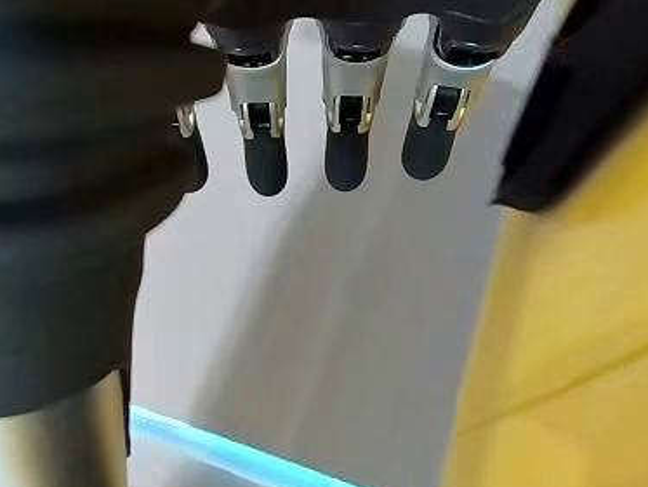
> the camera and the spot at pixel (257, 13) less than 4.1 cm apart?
nope
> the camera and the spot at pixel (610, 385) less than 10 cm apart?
nope
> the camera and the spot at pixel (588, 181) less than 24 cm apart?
nope
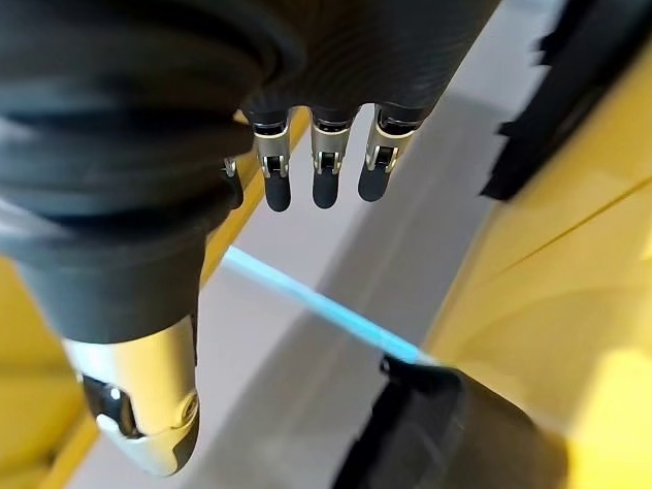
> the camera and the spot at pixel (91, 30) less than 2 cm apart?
nope
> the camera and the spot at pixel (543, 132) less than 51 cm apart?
yep
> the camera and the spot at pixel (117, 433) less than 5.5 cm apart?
nope
